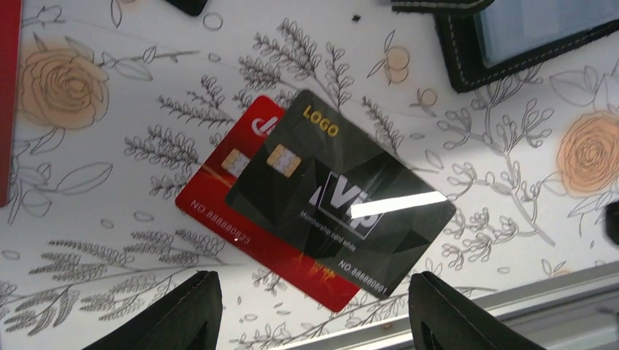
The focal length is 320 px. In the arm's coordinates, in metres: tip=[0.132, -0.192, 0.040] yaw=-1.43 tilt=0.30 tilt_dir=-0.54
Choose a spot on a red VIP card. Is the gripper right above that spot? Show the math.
Red VIP card: pixel (331, 291)
Spot straight below the gripper: (300, 241)
Error right in the picture ≈ 0.013 m
Error up in the picture ≈ -0.025 m
Picture right, in the arm's axes = (cos(yaw), sin(yaw)) = (cos(-1.43), sin(-1.43)) = (0.140, -0.990)
Picture up, in the arm's axes = (-sin(yaw), cos(yaw)) = (0.990, 0.140)
Move = error right × picture right + error up × picture up = 0.013 × (0.140, -0.990) + (-0.025) × (0.990, 0.140) = (-0.023, -0.016) m
Target = tip + move = (0.132, -0.192) + (-0.023, -0.016) = (0.109, -0.208) m
Distance to move = √((-0.023)² + (-0.016)²) = 0.028 m
Lined up (within 0.02 m)? 0.028 ≥ 0.02, so no
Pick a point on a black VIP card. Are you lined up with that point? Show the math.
Black VIP card: pixel (323, 189)
Spot straight below the gripper: (300, 241)
Error right in the picture ≈ 0.009 m
Error up in the picture ≈ 0.022 m
Picture right, in the arm's axes = (cos(yaw), sin(yaw)) = (cos(-1.43), sin(-1.43)) = (0.140, -0.990)
Picture up, in the arm's axes = (-sin(yaw), cos(yaw)) = (0.990, 0.140)
Move = error right × picture right + error up × picture up = 0.009 × (0.140, -0.990) + 0.022 × (0.990, 0.140) = (0.023, -0.006) m
Target = tip + move = (0.132, -0.192) + (0.023, -0.006) = (0.155, -0.198) m
Distance to move = √(0.023² + (-0.006)²) = 0.024 m
Lined up (within 0.02 m)? 0.024 ≥ 0.02, so no
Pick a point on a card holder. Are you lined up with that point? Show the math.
Card holder: pixel (469, 73)
Spot straight below the gripper: (300, 241)
Error right in the picture ≈ 0.068 m
Error up in the picture ≈ 0.066 m
Picture right, in the arm's axes = (cos(yaw), sin(yaw)) = (cos(-1.43), sin(-1.43)) = (0.140, -0.990)
Picture up, in the arm's axes = (-sin(yaw), cos(yaw)) = (0.990, 0.140)
Move = error right × picture right + error up × picture up = 0.068 × (0.140, -0.990) + 0.066 × (0.990, 0.140) = (0.075, -0.058) m
Target = tip + move = (0.132, -0.192) + (0.075, -0.058) = (0.207, -0.250) m
Distance to move = √(0.075² + (-0.058)²) = 0.095 m
Lined up (within 0.02 m)? 0.095 ≥ 0.02, so no
